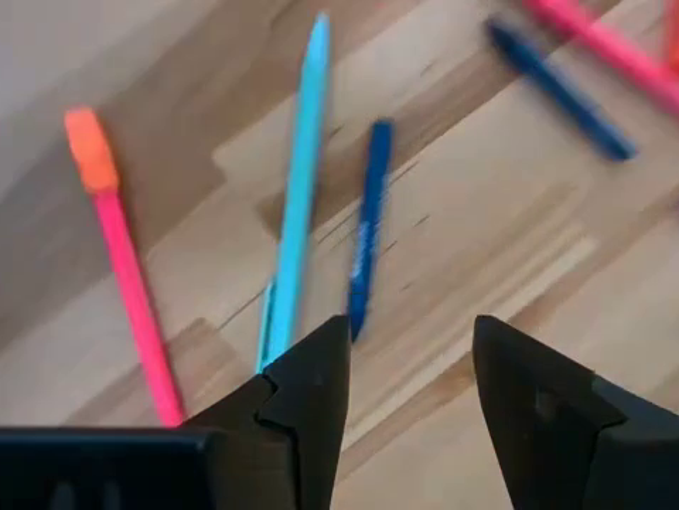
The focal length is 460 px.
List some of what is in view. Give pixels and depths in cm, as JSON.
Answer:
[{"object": "dark blue crayon", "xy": [368, 225], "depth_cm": 17.5}, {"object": "light blue stick", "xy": [293, 213], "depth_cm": 17.1}, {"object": "pink stick", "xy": [130, 269], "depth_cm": 16.1}]

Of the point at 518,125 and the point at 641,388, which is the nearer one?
the point at 518,125

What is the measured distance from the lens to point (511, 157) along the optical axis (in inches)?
7.24

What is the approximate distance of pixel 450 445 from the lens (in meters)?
0.211

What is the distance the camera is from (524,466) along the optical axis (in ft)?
0.253

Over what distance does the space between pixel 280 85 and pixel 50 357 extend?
0.124 m

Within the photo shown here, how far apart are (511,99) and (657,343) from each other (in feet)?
0.498

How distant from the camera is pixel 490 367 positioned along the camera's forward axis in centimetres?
9.1

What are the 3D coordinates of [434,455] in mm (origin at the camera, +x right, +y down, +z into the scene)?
(45, 94, 210)

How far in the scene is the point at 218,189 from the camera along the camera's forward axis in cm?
16.5

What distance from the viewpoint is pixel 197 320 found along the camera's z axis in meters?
0.175

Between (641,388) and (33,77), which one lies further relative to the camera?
(641,388)

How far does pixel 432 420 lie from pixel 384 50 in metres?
0.157

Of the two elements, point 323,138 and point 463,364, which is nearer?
point 323,138

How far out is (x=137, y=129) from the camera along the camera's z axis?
0.512 ft

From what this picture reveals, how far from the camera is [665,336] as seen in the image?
22.4 centimetres

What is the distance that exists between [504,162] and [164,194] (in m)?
0.130

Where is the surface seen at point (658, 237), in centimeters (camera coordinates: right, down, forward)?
(15.4, -0.9, 20.8)
